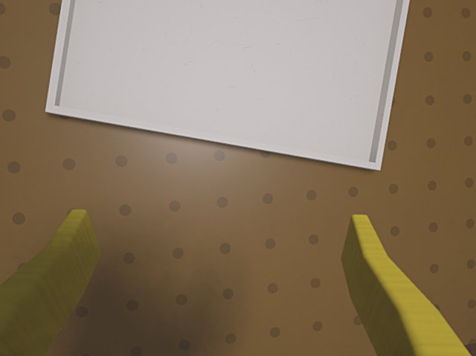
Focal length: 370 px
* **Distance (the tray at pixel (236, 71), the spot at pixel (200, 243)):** 16.9 centimeters
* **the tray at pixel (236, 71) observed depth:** 35.6 centimeters
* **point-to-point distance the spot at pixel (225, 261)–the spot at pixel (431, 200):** 23.2 centimeters
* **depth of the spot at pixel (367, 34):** 37.8 centimeters
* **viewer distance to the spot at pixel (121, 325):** 35.2 centimeters
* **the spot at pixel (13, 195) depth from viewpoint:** 33.0 centimeters
